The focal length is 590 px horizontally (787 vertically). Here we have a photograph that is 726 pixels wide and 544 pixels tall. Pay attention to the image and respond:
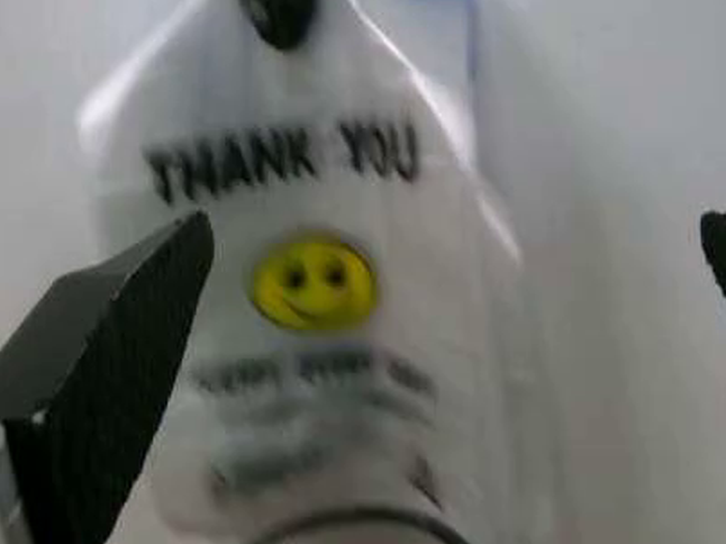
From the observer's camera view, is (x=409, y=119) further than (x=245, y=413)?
No

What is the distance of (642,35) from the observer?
0.413m

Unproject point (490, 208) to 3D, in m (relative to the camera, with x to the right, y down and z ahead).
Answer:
(0.085, -0.032, 0.381)

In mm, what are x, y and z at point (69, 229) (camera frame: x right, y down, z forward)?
(-275, -31, 560)

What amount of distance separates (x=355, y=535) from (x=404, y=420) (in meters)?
0.078

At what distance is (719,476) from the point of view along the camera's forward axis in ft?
1.613

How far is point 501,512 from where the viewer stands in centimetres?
41.5

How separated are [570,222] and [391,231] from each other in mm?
148

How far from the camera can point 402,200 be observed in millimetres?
410

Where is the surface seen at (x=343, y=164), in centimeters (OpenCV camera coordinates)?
(-1.5, -6.3, 45.1)

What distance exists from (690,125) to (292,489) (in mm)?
386

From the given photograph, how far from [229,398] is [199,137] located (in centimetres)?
16.4

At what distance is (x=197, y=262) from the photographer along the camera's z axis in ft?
0.381

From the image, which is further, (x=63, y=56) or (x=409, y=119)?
(x=63, y=56)

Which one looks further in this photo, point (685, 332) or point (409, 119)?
point (685, 332)

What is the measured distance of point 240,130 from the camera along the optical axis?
0.462 meters

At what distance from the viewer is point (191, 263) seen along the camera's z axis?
11.5 centimetres

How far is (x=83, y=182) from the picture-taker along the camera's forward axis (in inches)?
21.40

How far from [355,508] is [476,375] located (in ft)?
0.387

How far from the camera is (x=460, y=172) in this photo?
1.200 ft

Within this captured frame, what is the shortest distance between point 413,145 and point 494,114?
98 millimetres
